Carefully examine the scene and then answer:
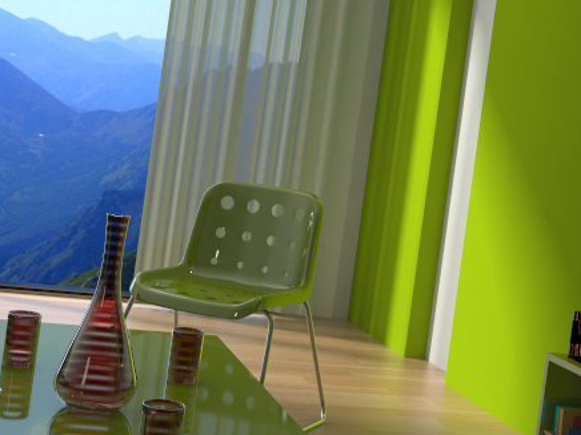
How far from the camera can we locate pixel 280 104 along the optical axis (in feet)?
19.4

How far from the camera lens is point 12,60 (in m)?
11.7

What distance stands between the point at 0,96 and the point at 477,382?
815cm

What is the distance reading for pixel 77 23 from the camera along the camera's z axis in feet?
38.6

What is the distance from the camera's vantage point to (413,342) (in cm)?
538

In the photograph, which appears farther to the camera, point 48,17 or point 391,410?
point 48,17

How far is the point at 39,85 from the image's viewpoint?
463 inches

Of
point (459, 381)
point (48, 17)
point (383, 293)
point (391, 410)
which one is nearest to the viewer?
point (391, 410)

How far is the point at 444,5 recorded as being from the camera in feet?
17.5

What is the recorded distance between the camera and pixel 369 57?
20.0 feet

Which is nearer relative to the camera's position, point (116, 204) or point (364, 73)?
point (364, 73)

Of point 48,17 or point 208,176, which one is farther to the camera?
point 48,17

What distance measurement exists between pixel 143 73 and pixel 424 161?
6921mm

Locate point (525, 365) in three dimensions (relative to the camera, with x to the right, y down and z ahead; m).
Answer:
(0.84, 0.53, 4.20)

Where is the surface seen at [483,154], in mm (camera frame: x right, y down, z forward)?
(780, -253, 4746)

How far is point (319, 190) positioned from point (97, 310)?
3.59m

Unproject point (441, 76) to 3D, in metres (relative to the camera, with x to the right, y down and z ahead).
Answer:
(0.68, -0.64, 5.28)

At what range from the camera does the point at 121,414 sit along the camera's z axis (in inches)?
96.7

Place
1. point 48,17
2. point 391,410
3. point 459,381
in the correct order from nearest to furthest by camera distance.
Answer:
point 391,410, point 459,381, point 48,17

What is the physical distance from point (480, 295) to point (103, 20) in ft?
26.1

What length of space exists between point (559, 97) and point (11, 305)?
270cm

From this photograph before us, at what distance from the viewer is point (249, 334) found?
5.47 meters

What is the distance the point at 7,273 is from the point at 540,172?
8.52 m
